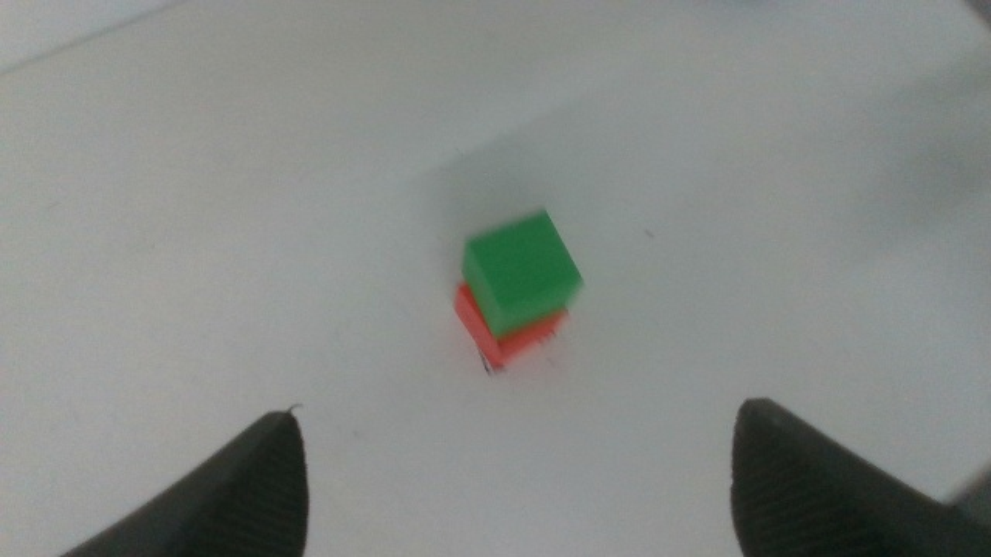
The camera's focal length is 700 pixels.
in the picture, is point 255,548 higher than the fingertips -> no
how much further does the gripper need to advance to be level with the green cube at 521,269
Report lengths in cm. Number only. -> 24.4
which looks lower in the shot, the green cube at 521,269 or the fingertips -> the fingertips
